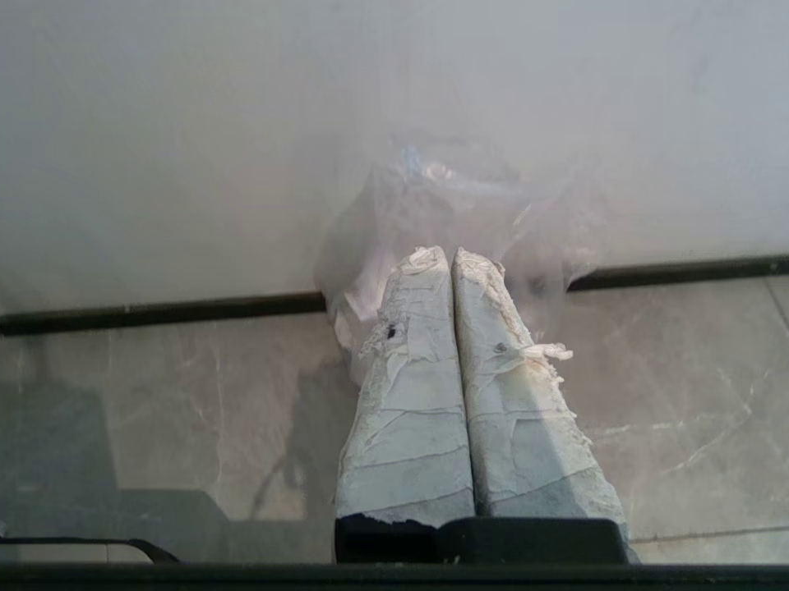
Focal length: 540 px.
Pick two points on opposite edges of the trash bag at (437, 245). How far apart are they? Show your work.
Real span ≈ 40.3 cm
Endpoints: (314, 275), (603, 206)
Span in the image = √((603 - 314)² + (275 - 206)²) = 297 px
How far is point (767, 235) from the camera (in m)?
0.774
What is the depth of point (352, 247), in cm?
72.0
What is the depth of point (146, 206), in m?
0.621
